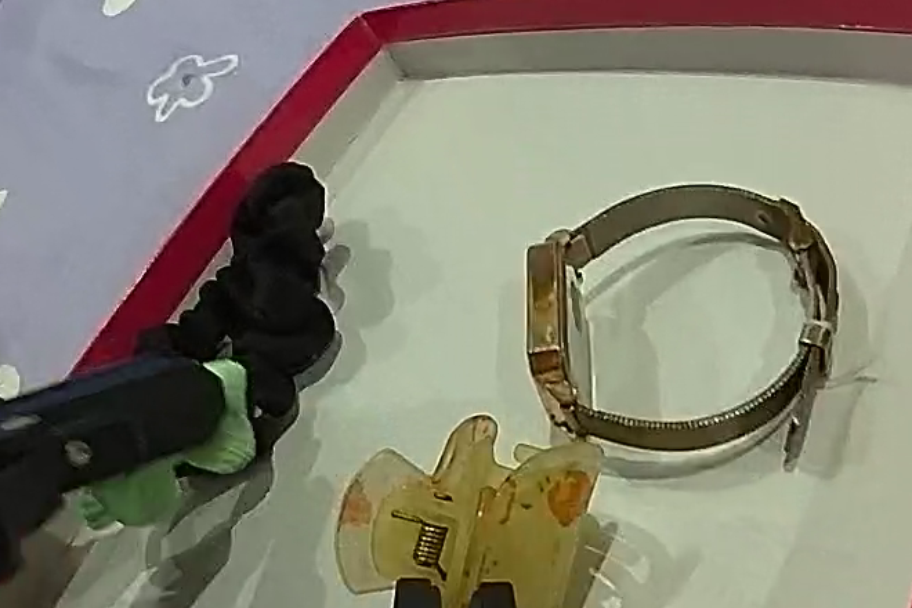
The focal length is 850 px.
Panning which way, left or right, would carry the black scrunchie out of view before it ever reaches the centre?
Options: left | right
right
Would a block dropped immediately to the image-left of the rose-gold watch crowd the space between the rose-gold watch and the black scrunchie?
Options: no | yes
yes
